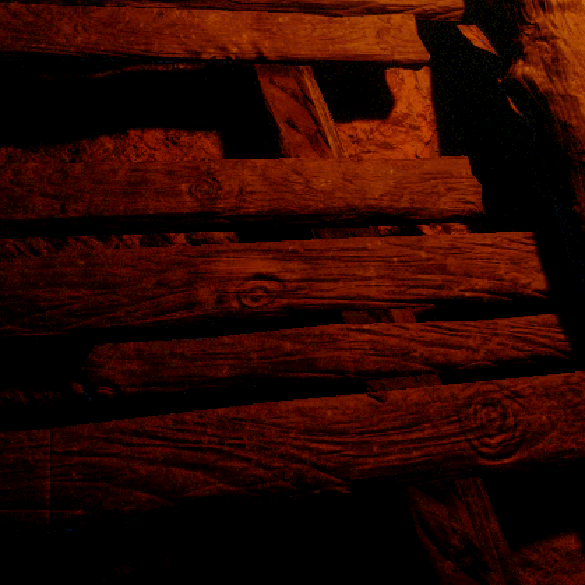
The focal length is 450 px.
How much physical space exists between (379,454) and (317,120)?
118cm

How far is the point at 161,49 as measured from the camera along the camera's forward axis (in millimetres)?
1545

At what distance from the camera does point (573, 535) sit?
1679mm

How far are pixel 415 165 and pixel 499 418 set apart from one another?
862 millimetres

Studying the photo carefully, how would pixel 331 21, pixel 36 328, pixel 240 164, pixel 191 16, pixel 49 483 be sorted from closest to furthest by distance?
pixel 49 483
pixel 36 328
pixel 240 164
pixel 191 16
pixel 331 21

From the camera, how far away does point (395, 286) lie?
152 centimetres

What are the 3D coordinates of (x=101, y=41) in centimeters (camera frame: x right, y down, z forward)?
(-71, -94, 149)

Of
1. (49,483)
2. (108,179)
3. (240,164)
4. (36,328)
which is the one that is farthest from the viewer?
(240,164)

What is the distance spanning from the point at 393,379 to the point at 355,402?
0.19 m

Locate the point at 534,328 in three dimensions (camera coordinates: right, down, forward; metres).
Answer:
(0.78, 0.10, 1.61)

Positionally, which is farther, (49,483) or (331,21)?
(331,21)

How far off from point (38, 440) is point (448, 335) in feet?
4.06

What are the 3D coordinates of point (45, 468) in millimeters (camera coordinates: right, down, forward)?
(-637, 446, 1147)

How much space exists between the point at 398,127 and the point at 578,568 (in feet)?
5.50

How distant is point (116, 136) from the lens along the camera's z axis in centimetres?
175

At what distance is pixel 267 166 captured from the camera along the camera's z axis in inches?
59.5

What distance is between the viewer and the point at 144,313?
1303mm

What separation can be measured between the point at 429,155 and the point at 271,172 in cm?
89

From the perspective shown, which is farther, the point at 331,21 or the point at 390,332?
the point at 331,21

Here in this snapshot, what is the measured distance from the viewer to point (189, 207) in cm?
140

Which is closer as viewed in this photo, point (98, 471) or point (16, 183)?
point (98, 471)

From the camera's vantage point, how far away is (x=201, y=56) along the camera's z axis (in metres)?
1.59

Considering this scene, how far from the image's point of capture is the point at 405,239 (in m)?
1.58
